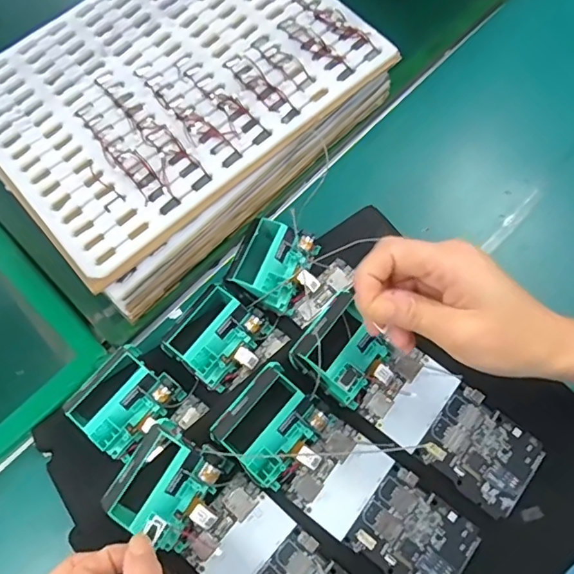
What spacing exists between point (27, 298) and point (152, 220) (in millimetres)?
143

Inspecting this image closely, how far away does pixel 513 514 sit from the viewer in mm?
367

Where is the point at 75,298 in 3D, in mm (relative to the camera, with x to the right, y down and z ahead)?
(-184, 10, 444)

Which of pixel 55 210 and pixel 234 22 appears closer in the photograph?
pixel 55 210

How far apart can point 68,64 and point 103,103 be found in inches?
2.25

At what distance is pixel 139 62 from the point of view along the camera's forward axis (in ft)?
1.45

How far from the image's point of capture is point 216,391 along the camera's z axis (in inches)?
15.88

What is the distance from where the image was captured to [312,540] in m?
0.36

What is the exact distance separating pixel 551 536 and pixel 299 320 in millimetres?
240

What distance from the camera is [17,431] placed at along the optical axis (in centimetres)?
40.0

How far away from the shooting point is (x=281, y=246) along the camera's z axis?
415 mm

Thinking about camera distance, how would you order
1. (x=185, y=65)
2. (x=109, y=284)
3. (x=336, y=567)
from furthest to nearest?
(x=185, y=65)
(x=109, y=284)
(x=336, y=567)

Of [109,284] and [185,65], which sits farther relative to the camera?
[185,65]

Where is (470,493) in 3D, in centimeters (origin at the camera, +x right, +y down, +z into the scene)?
(13.3, 15.0, 37.0)

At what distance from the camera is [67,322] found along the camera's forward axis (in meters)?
0.43

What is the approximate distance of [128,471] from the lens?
0.34 m

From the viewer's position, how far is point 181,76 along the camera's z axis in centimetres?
43.5

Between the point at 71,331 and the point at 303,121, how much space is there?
0.857 feet

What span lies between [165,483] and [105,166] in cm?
24.5

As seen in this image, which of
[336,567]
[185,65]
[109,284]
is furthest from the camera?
[185,65]

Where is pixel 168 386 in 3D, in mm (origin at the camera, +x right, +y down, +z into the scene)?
(-90, 76, 390)

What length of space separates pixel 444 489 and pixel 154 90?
1.282 ft

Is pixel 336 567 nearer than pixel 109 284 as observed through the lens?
Yes
